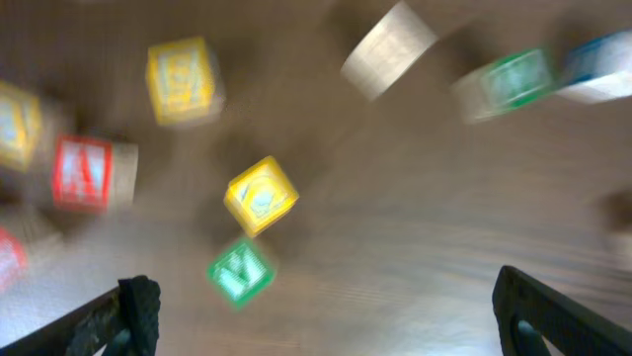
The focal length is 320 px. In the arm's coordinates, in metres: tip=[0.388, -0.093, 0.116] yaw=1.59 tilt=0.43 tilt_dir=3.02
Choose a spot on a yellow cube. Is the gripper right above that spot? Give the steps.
Yellow cube: at (262, 196)
Spot straight below the gripper: (303, 222)
Gap right in the picture: about -0.026 m
Gap up in the picture: about 0.020 m
Picture right, in the arm's axes = (cos(yaw), sin(yaw)) = (cos(1.59), sin(1.59)) = (-0.019, 1.000)
Picture up, in the arm's axes = (-sin(yaw), cos(yaw)) = (-1.000, -0.019)
Move = gap right * picture right + gap up * picture up = -0.026 * (-0.019, 1.000) + 0.020 * (-1.000, -0.019) = (-0.020, -0.026) m
Goal = tip + move = (0.388, -0.093) + (-0.020, -0.026) = (0.368, -0.119) m
Distance to move = sqrt((-0.020)^2 + (-0.026)^2) = 0.033 m
Lined up (within 0.02 m)? 0.033 >= 0.02, so no
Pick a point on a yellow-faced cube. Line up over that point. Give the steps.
Yellow-faced cube: at (21, 115)
Spot straight below the gripper: (303, 222)
Gap right in the picture: about -0.156 m
Gap up in the picture: about 0.065 m
Picture right, in the arm's axes = (cos(yaw), sin(yaw)) = (cos(1.59), sin(1.59)) = (-0.019, 1.000)
Picture up, in the arm's axes = (-sin(yaw), cos(yaw)) = (-1.000, -0.019)
Move = gap right * picture right + gap up * picture up = -0.156 * (-0.019, 1.000) + 0.065 * (-1.000, -0.019) = (-0.062, -0.157) m
Goal = tip + move = (0.388, -0.093) + (-0.062, -0.157) = (0.326, -0.250) m
Distance to move = sqrt((-0.062)^2 + (-0.157)^2) = 0.169 m
Lined up already (within 0.02 m)? 0.169 >= 0.02, so no
